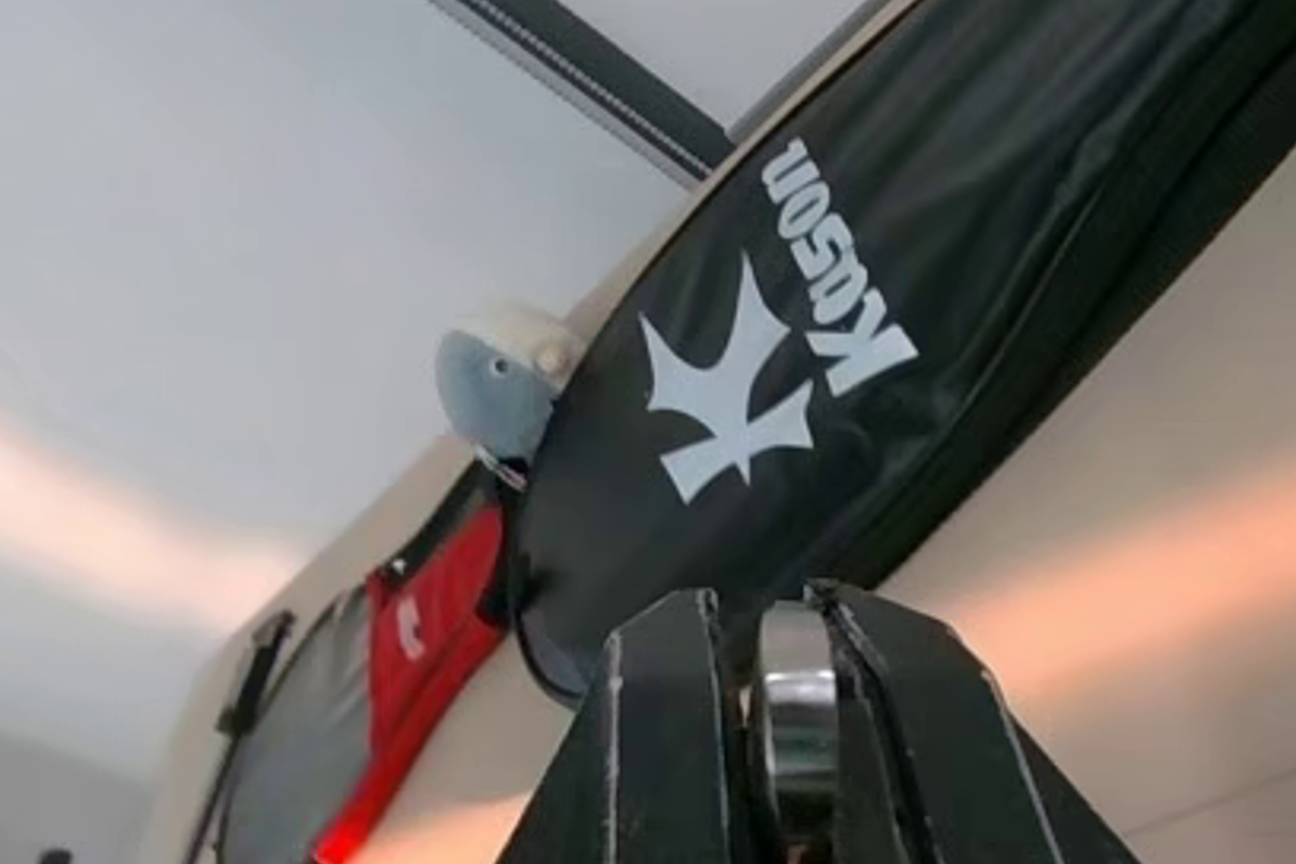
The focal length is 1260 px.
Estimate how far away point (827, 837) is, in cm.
6.8
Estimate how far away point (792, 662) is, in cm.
7.4
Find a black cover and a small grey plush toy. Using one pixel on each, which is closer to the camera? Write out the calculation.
Black cover: at (970, 211), depth: about 34.8 cm
Small grey plush toy: at (509, 360), depth: about 54.9 cm
Compare the depths: 34.8 < 54.9
Closer: black cover
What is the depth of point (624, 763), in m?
0.070
